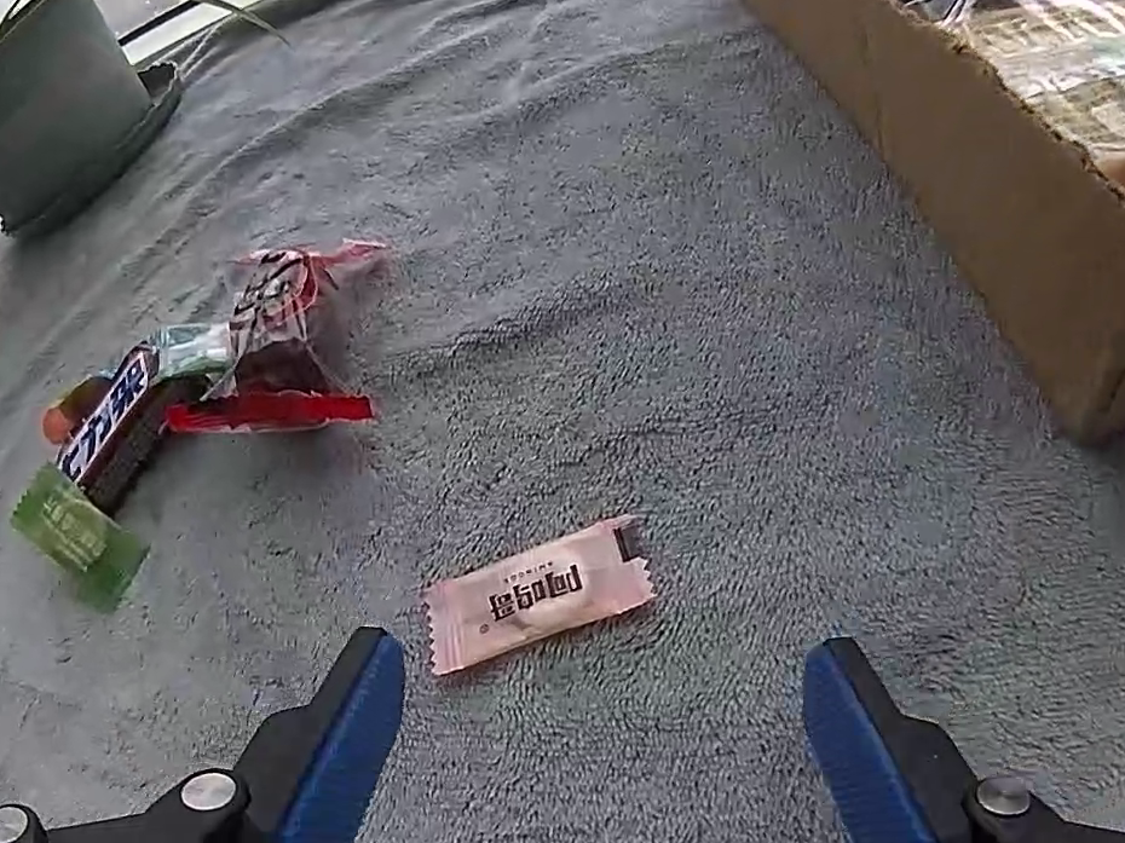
The pink sachet is approximately 2 centimetres in width.
The distance between the lens and the pink sachet is 15 centimetres.
The picture puts the grey blanket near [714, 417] at a depth of 17 centimetres.
Measured along its longest side, the pink sachet is about 5 centimetres.
